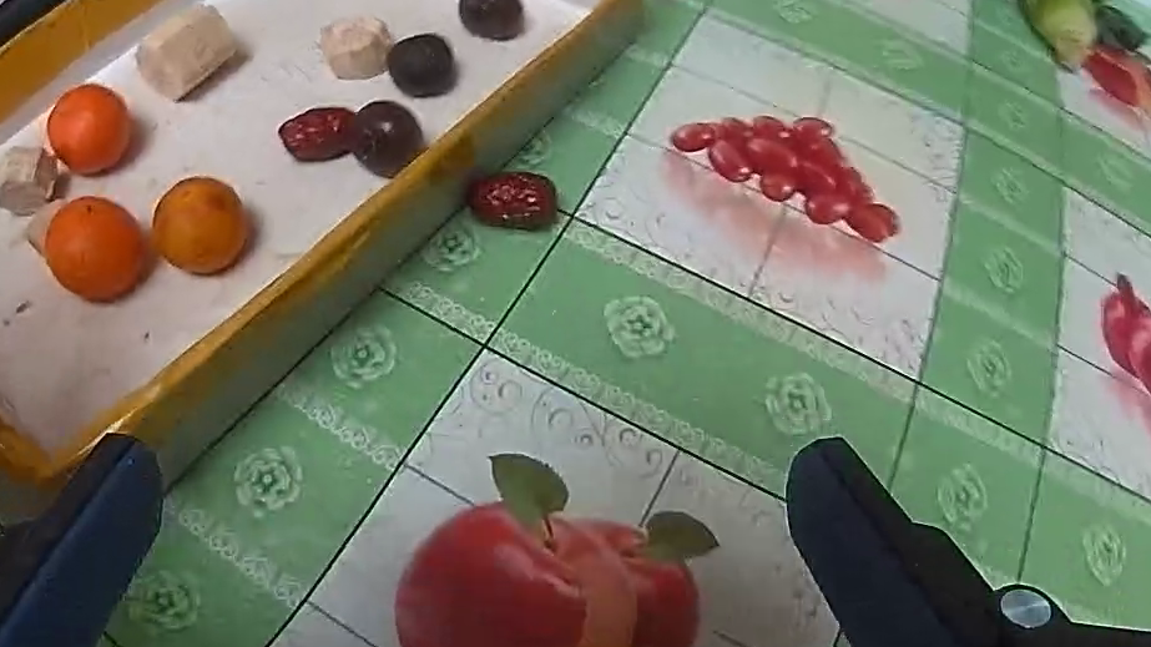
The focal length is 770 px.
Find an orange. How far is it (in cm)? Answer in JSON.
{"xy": [200, 218], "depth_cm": 23.4}
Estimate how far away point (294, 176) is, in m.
0.277
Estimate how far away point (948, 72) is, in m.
0.317
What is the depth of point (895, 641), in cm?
6.8
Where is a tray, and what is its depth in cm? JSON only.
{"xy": [48, 370], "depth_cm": 22.3}
